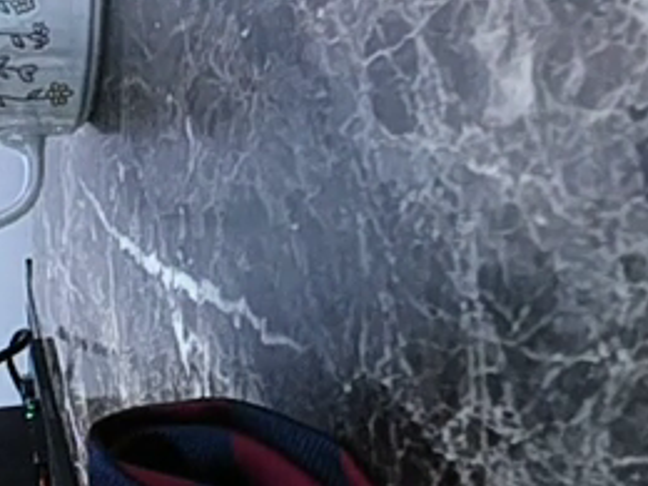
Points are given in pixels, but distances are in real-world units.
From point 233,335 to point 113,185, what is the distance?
15.2 centimetres

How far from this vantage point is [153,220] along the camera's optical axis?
0.854ft

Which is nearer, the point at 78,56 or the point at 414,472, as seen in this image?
the point at 414,472

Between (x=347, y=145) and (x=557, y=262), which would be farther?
(x=347, y=145)

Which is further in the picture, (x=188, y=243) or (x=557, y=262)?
(x=188, y=243)

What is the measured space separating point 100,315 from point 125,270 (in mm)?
65

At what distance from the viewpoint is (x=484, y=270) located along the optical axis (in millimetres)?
100

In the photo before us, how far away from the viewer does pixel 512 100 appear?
0.094 m

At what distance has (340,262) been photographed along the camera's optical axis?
137 millimetres

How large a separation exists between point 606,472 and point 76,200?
1.251ft

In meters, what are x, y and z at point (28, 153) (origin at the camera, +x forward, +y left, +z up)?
(0.363, 0.130, 0.041)

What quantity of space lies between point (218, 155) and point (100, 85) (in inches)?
6.97

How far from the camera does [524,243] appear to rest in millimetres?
93

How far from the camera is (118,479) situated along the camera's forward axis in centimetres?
12.9

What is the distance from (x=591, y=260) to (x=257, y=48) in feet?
0.351

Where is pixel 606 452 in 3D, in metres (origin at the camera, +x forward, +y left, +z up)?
(0.080, -0.028, -0.021)

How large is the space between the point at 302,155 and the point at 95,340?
0.813ft

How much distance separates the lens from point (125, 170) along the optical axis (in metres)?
0.297

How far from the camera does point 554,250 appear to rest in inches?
3.46

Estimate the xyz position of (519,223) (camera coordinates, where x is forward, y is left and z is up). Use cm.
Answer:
(9.4, -2.2, 0.2)

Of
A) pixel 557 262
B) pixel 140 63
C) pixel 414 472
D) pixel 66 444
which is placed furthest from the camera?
pixel 66 444

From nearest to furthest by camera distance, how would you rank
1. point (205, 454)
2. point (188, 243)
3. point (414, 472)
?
1. point (414, 472)
2. point (205, 454)
3. point (188, 243)

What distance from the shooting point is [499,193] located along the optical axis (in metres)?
0.097
